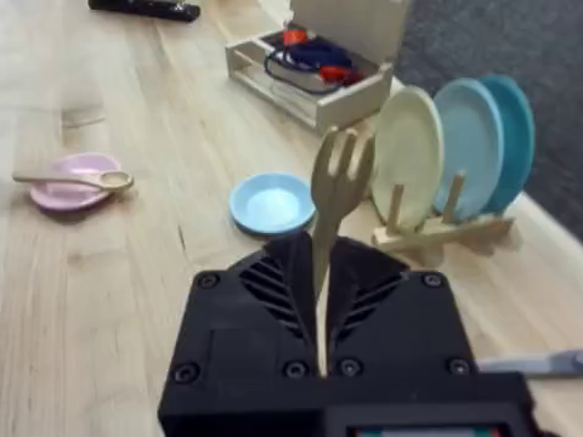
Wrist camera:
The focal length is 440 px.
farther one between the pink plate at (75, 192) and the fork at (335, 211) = pink plate
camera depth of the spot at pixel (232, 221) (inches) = 15.7
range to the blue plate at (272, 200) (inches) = 16.1
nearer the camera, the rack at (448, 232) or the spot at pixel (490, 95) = spot at pixel (490, 95)
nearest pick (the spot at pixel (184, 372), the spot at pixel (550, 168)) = spot at pixel (184, 372)
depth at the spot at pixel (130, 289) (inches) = 13.8
